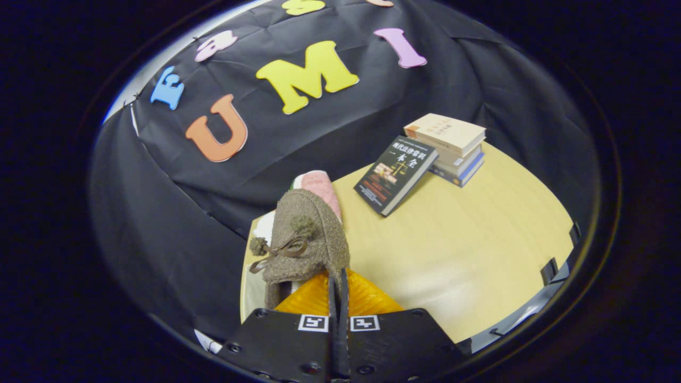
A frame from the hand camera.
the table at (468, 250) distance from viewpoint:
29.6cm
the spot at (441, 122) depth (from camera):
51.2cm
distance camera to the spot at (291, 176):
78.9cm
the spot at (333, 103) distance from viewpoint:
61.3cm
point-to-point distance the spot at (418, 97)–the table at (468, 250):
74.8cm
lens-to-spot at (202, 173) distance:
67.1cm
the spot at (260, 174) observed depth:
75.6cm
